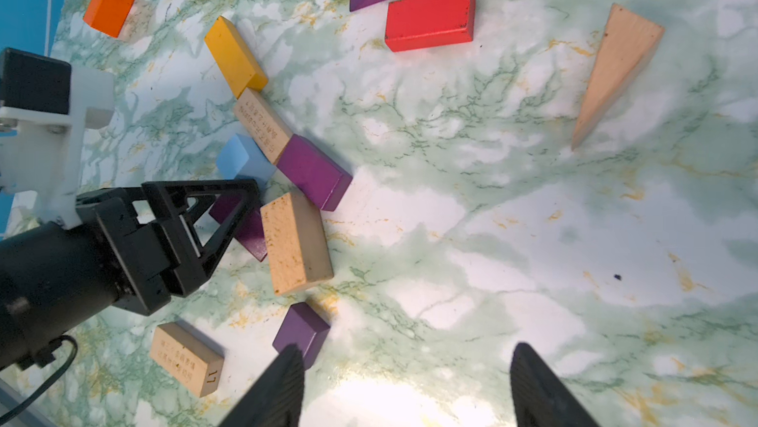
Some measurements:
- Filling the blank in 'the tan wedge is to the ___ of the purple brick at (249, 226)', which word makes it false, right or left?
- left
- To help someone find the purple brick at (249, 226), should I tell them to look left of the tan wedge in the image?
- yes
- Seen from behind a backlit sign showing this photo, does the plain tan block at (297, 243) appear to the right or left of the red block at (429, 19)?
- right
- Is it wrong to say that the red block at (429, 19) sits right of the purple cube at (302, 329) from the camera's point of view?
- no
